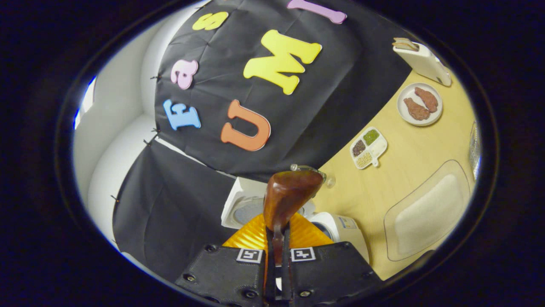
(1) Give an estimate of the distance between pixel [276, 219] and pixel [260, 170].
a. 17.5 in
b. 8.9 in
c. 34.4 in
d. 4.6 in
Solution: c.
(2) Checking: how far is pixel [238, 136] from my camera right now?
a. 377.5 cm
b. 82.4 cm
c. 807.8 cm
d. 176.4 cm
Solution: b.
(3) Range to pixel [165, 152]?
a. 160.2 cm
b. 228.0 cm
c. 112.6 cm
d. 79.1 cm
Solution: d.
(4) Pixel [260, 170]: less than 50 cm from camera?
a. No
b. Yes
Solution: a.
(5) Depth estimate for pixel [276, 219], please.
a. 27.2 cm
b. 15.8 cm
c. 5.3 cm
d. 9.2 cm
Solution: d.
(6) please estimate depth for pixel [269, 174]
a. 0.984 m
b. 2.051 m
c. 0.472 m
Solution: a.
